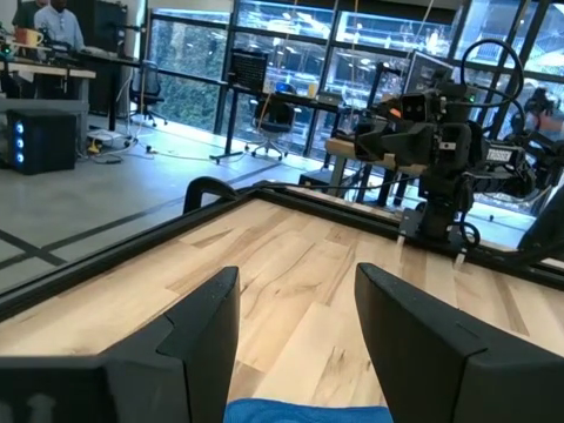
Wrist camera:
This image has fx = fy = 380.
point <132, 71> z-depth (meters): 4.81
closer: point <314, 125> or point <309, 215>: point <309, 215>
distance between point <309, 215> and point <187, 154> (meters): 4.43
